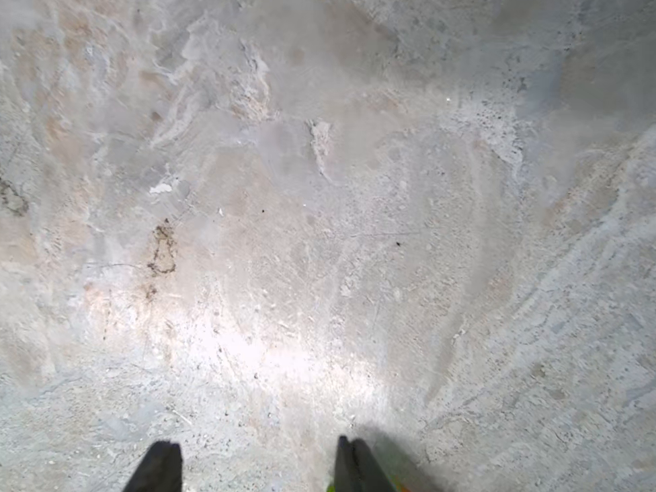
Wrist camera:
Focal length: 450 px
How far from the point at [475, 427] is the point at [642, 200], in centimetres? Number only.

11.8

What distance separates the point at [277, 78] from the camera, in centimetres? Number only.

19.6

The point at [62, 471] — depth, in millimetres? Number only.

254

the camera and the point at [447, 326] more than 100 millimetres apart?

yes

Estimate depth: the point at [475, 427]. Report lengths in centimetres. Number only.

23.9

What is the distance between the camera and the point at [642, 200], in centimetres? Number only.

21.1

